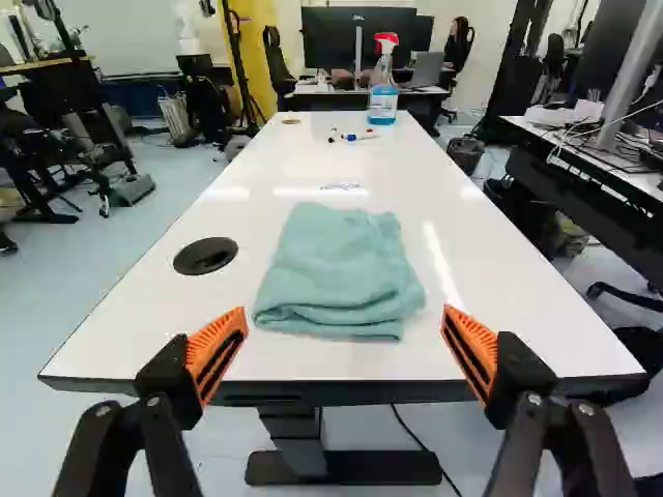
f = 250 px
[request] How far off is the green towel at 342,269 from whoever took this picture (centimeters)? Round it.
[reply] ~29 cm.
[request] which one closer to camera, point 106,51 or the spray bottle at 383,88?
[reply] The spray bottle at 383,88.
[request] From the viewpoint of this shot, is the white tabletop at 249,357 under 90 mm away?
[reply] No.
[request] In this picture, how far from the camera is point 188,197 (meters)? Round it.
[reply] ~2.18 m.
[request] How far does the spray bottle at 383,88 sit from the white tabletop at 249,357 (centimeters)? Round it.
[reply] ~94 cm.
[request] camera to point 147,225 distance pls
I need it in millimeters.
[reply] ~1847 mm.
